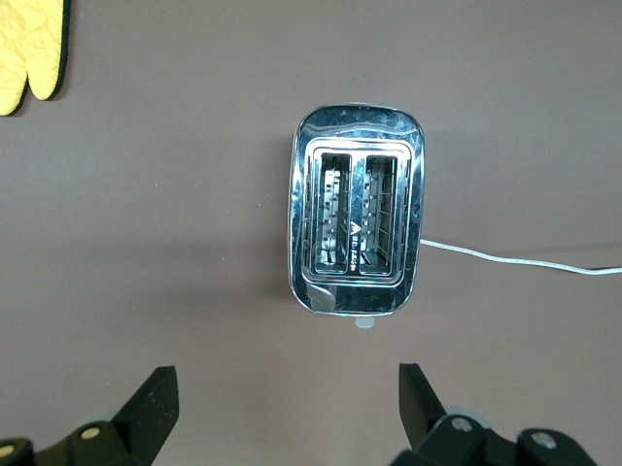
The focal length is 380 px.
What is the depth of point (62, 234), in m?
0.624
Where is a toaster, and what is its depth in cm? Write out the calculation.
Position in the image: (357, 209)
Edge pixels: (360, 105), (360, 316)
Size in pixels = 316 - 105 = 211 px
True size ≈ 24.4 cm
Distance from the camera = focal length · true size / size in pixels = 380 · 24.4 / 211 = 43.9 cm
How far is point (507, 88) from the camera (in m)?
0.588
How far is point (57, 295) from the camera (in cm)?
63.7
